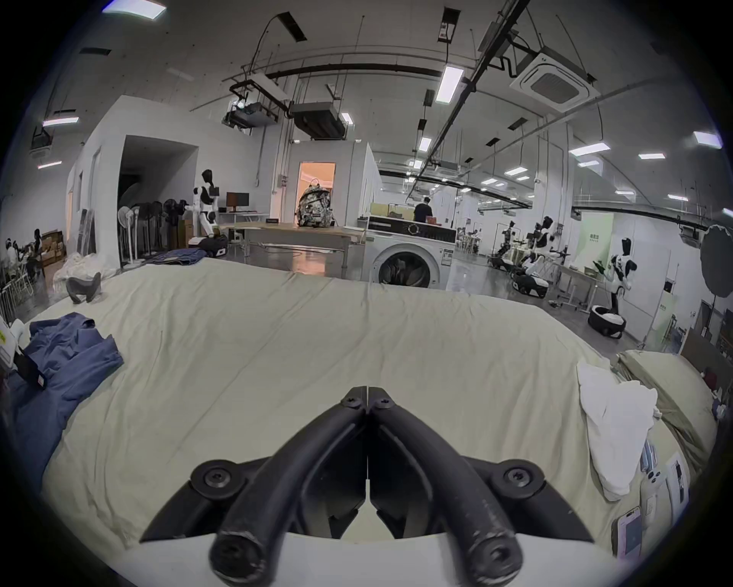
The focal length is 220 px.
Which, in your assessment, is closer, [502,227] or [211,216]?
[211,216]

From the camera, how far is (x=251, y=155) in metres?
4.81

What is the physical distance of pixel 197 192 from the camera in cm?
259.8

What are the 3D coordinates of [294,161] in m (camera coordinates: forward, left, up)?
(5.558, 2.182, 3.992)

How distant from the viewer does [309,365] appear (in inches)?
14.53

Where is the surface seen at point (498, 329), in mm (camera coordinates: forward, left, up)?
(582, -403, -109)

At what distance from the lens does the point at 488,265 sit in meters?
6.11

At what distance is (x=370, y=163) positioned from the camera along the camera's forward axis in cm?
617.0

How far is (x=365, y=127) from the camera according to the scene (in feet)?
20.41

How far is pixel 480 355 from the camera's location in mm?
445

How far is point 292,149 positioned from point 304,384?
7150 millimetres

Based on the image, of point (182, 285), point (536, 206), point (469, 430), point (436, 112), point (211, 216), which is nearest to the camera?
point (469, 430)

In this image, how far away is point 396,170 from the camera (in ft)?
23.23

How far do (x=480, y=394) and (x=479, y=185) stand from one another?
27.147 feet

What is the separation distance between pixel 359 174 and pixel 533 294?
5.32 m

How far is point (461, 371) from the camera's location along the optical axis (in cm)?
39.1

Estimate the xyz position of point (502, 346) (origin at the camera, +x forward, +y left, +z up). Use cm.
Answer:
(48.4, -35.5, -13.8)

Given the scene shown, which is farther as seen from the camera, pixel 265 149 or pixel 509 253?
pixel 509 253

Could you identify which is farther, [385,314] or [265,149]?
[265,149]

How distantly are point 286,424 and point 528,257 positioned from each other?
489.0cm

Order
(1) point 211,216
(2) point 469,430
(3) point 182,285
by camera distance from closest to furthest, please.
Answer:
1. (2) point 469,430
2. (3) point 182,285
3. (1) point 211,216

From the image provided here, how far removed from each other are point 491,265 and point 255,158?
779.4cm

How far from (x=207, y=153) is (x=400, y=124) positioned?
237.85 inches
